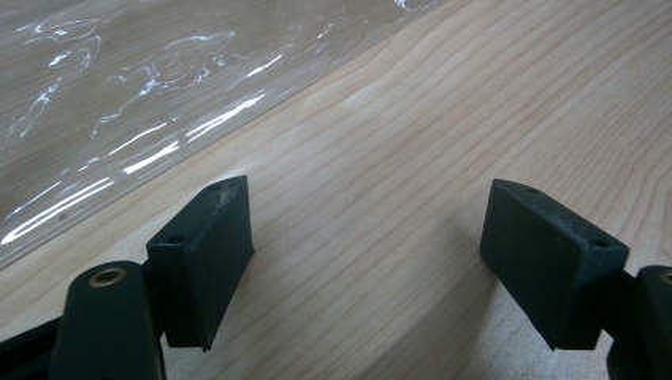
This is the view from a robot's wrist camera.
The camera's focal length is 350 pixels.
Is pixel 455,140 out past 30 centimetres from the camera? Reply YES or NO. NO
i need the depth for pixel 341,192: The z-distance from the camera to pixel 341,192 is 11.5 centimetres.
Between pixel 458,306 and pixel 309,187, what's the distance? The actual distance between pixel 458,306 and pixel 309,187 is close to 5.9 centimetres.
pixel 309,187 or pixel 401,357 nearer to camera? Looking at pixel 309,187 and pixel 401,357, the camera sits closer to pixel 401,357.
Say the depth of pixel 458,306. Relative to the camera, pixel 458,306 sits at a depth of 9.9 centimetres.
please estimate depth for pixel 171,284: In this image, the depth of pixel 171,284 is roughly 6.0 centimetres.
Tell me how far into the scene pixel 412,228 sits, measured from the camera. The photo places pixel 412,228 at a depth of 11.0 centimetres.
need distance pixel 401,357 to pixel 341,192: Pixel 401,357 and pixel 341,192 sit about 5.2 centimetres from each other.
